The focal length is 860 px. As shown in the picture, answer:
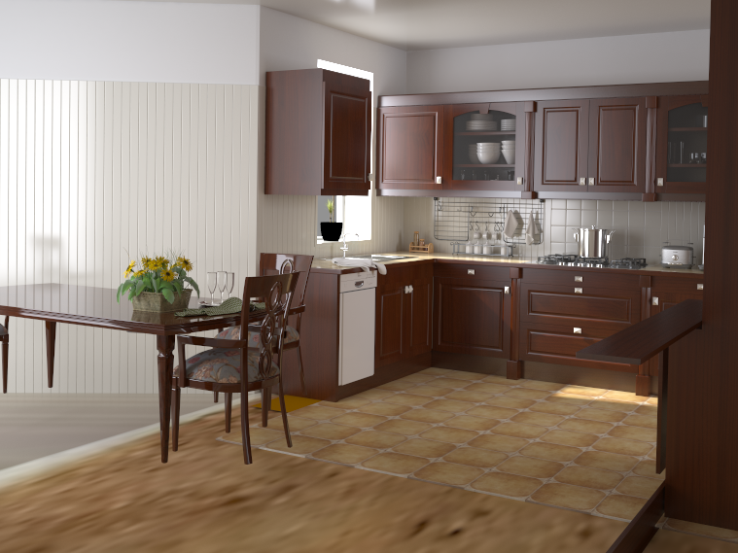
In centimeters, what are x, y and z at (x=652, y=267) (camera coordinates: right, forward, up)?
(189, 564, 6)

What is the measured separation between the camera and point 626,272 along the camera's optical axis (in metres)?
5.49

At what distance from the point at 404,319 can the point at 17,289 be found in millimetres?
2516

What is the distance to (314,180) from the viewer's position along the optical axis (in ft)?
17.4

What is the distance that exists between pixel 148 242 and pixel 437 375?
2166 millimetres

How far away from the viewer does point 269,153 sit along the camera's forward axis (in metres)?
5.46

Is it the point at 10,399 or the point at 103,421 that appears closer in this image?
the point at 103,421

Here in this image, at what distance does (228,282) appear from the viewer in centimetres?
390

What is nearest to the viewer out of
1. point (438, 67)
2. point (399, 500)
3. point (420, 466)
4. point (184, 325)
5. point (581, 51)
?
point (184, 325)

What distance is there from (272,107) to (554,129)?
1939 millimetres

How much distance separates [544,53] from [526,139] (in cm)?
83

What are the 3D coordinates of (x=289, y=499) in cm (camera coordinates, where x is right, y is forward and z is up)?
(-33, 368, -92)

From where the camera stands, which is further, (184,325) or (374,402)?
(374,402)

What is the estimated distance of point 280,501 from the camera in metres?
3.64

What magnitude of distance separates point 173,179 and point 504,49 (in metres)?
2.74

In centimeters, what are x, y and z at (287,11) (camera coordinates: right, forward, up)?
(-53, 549, 171)

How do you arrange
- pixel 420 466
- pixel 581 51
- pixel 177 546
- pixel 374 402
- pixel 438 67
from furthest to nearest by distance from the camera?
pixel 438 67
pixel 581 51
pixel 374 402
pixel 420 466
pixel 177 546

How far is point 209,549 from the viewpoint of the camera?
3.17 m

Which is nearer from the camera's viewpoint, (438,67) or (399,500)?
(399,500)

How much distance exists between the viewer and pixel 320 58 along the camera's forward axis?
592cm

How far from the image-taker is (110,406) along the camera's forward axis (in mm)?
5211

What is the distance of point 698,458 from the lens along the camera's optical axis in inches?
132

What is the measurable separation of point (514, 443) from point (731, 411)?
4.52ft
